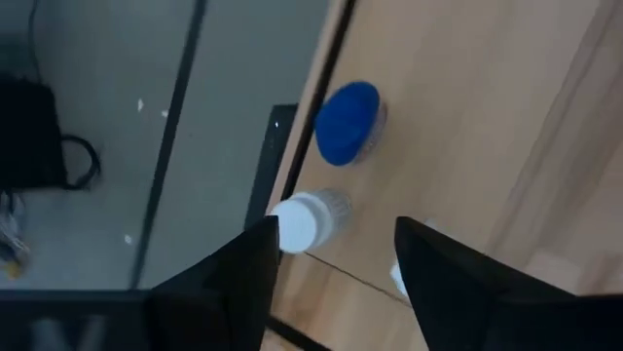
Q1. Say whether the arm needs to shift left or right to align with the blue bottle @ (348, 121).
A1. Right

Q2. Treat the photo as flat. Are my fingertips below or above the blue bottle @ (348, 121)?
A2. Below

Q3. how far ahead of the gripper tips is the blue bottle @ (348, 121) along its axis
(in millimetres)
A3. Approximately 137 millimetres

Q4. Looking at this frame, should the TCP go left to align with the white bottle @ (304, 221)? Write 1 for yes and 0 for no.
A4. 1

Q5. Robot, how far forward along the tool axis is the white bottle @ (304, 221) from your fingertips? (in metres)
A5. Approximately 0.125 metres

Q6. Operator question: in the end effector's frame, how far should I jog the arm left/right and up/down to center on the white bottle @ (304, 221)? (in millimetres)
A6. Left by 18 millimetres, down by 61 millimetres

